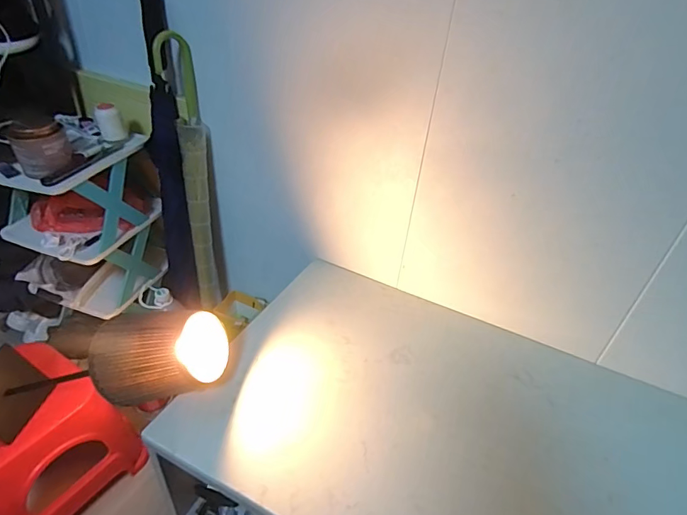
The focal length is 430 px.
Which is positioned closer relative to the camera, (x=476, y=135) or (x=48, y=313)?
(x=476, y=135)

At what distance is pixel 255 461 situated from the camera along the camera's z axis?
0.60 m

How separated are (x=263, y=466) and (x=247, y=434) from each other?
0.05 metres

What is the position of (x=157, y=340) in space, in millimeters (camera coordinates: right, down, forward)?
(-260, 117, 614)

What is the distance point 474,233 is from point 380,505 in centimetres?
46.3

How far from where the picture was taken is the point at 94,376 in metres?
0.63

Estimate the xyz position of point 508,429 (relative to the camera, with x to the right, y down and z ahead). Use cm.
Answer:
(25.2, 26.2, 65.1)

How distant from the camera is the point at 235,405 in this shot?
0.66 m

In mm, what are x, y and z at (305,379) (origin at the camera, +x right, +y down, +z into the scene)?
(-61, 201, 714)

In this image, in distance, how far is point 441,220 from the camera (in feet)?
2.59

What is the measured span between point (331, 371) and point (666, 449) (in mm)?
525

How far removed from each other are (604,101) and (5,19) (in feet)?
3.36

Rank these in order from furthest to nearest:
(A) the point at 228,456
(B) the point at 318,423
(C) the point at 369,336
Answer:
(C) the point at 369,336, (B) the point at 318,423, (A) the point at 228,456

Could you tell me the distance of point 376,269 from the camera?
909mm

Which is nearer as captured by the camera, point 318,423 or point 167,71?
point 318,423

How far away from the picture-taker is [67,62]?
0.98 m

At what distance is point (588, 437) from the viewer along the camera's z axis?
26.09 inches

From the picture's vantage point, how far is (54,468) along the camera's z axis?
94.2 cm

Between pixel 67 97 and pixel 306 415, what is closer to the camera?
pixel 306 415

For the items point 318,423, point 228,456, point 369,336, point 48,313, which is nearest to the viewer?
point 228,456

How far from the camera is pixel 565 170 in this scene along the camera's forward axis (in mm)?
641

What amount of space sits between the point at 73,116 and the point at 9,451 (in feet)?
2.17

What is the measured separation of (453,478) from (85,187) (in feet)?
2.60
